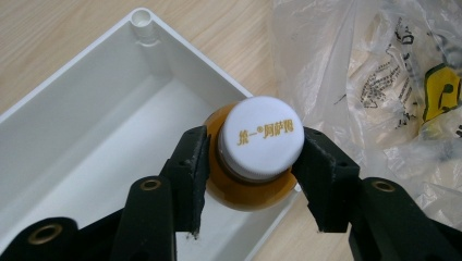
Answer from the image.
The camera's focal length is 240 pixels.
Q: What's the grasp width for the white cap at pixel (262, 135)? Report lengths in centimetres. Round it.
A: approx. 3 cm
Q: What's the distance between the white cap at pixel (262, 135) and the white tray at pixel (94, 128)? Report lengths in centimetres. Round it.
A: approx. 22 cm
Q: If you measured from the camera, would the white cap at pixel (262, 135) or the plastic bag at pixel (387, 111) be closer?
A: the white cap
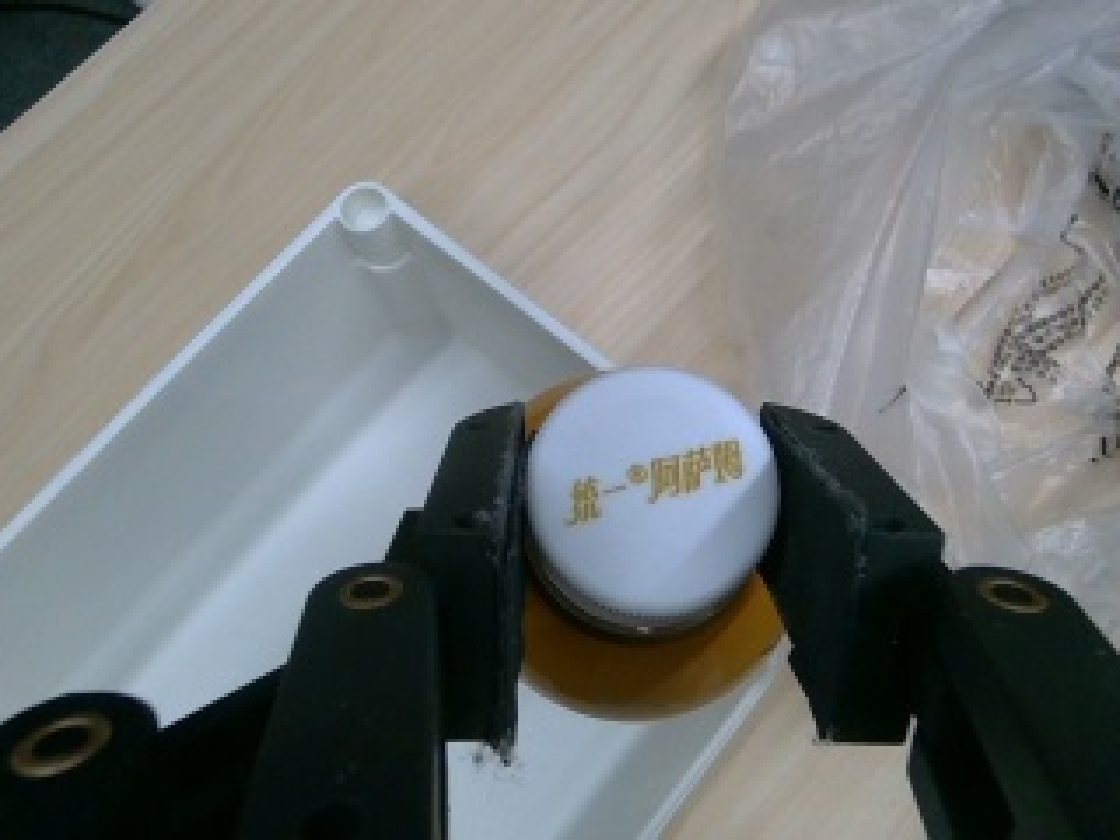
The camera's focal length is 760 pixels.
Q: What's the distance between the plastic bag at pixel (1023, 169) and the white tray at pixel (246, 481)? Report lengths in centimetres. Round it.
A: approx. 35 cm
Q: If you measured from the camera, would the white cap at pixel (652, 481) or the plastic bag at pixel (1023, 169) be closer?
A: the white cap
